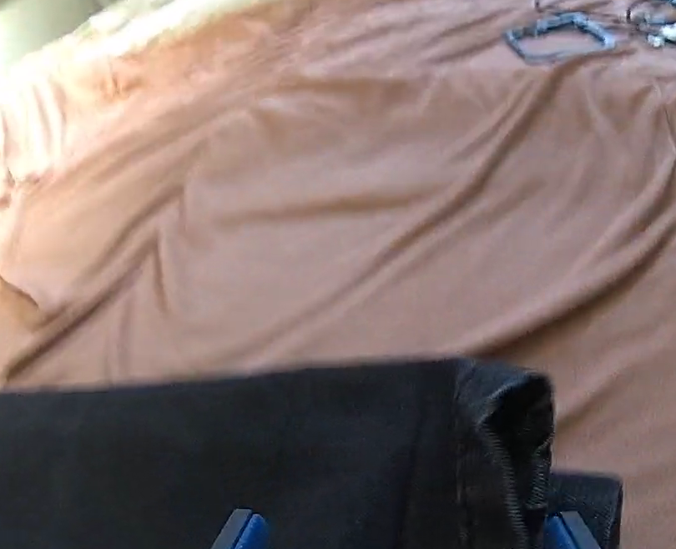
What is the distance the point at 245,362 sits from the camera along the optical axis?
0.934 feet

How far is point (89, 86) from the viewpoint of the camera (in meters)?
0.820

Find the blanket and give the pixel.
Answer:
(411, 200)

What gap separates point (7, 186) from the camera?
658 mm

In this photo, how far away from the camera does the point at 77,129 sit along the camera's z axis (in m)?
0.739

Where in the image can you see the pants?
(210, 475)

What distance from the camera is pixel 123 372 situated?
1.052ft

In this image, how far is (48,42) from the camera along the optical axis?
3.481ft

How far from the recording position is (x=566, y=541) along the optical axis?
8.3 cm
